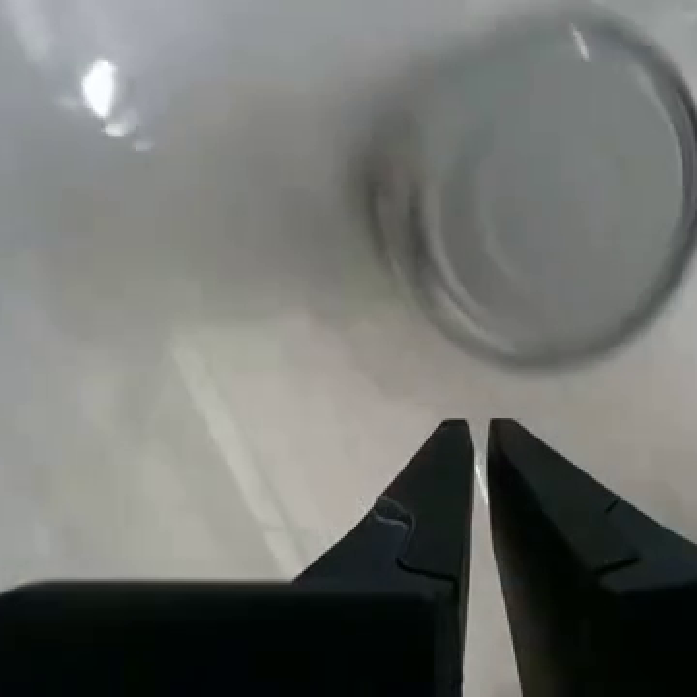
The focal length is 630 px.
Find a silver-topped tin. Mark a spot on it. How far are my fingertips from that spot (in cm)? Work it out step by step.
Where the fingertips would meet: at (493, 455), depth ≈ 10.9 cm
Silver-topped tin: at (541, 184), depth ≈ 18.6 cm
Ahead = object depth − fingertip depth = 18.6 − 10.9 = 7.7 cm
Right of the fingertips ≈ 2.2 cm
Down from the fingertips ≈ -6.7 cm
Total distance = √(ahead² + right² + down²) = √(7.7² + 2.2² + (-6.7)²) = 10.4 cm
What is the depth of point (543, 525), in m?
0.073
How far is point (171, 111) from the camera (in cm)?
15.0
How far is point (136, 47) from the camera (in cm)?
14.4
